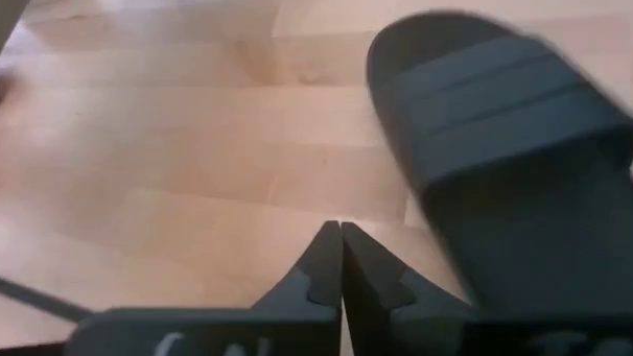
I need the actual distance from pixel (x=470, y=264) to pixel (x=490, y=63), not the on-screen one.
Close to 9.3 cm.
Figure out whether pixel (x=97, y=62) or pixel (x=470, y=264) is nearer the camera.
Pixel (x=470, y=264) is closest.
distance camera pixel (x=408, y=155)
15.8 cm from the camera.
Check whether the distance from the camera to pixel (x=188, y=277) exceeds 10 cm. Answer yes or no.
Yes.
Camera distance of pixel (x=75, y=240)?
Around 27.7 cm.
